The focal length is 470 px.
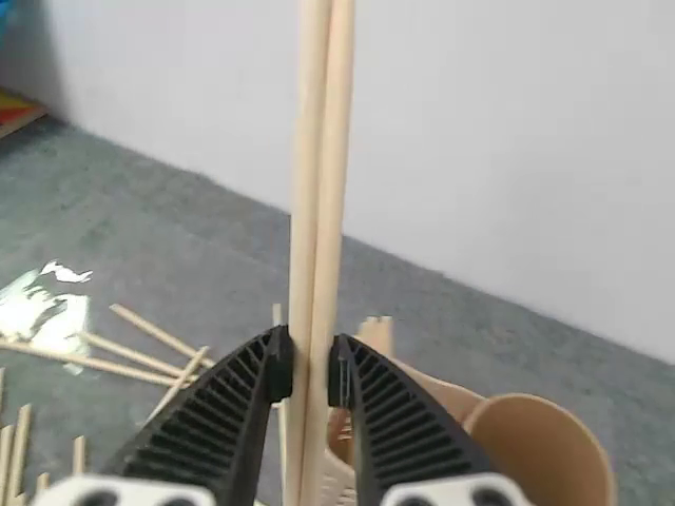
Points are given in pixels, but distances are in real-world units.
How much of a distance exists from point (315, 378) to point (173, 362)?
34.2 cm

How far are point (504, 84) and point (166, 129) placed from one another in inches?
15.87

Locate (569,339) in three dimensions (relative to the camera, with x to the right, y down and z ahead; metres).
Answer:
(0.244, 0.096, 0.530)

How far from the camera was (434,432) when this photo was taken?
8.9 centimetres

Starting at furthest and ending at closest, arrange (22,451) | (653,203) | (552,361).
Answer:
(552,361)
(653,203)
(22,451)

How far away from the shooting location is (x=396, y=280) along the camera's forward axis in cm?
54.3

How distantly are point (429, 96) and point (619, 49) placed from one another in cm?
15.7

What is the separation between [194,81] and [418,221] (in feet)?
0.975

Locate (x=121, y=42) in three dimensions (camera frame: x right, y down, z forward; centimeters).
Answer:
(-25.6, -23.7, 53.6)

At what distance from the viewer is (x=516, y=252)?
0.529 meters

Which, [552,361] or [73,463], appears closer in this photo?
[73,463]

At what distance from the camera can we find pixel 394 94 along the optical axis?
1.516ft

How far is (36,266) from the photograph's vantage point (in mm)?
480

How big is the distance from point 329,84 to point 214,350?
38.8 cm

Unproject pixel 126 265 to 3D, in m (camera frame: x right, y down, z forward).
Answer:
(-0.232, 0.012, 0.497)

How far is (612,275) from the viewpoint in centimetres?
50.5

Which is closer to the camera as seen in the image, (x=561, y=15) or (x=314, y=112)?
(x=314, y=112)

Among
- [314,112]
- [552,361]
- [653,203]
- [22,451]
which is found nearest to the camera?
[314,112]

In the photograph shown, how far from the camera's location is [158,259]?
0.509 meters

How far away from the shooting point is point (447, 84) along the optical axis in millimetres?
439

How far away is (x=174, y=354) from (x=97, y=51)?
37.4cm

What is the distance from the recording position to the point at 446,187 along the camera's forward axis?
0.507 m
